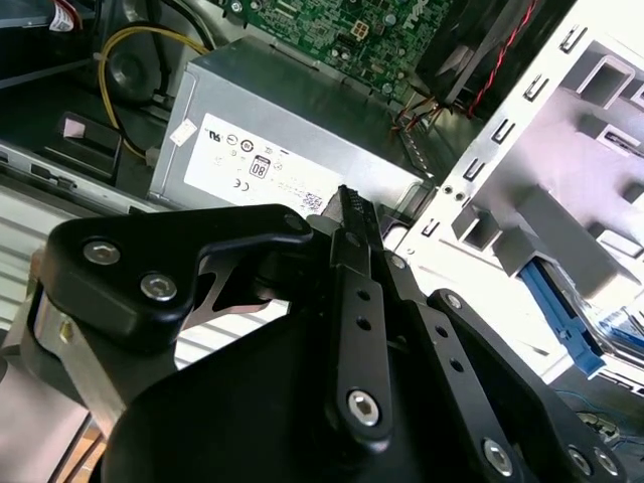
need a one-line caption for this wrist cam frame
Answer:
A black robotic gripper reaches over an opened desktop computer, with its power supply and green circuit board in view.
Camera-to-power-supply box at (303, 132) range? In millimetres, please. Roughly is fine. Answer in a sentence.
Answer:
In this image, the depth of the power-supply box at (303, 132) is roughly 202 millimetres.
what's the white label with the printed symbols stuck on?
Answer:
It's on the grey metal power supply box inside the case.
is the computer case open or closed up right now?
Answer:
It's open, with the parts inside exposed.
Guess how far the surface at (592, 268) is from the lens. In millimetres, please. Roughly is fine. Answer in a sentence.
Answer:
The surface at (592, 268) lies at roughly 274 millimetres from the camera.
